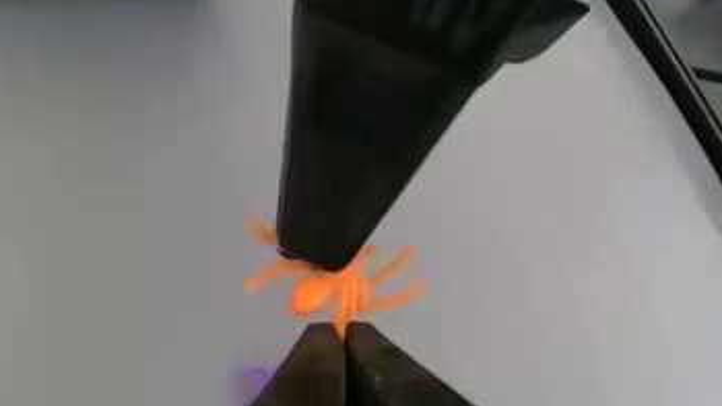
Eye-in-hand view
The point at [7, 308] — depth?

17.9 cm

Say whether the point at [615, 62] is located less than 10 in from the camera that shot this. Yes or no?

No

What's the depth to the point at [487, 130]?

35.6 cm

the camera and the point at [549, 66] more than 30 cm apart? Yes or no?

Yes

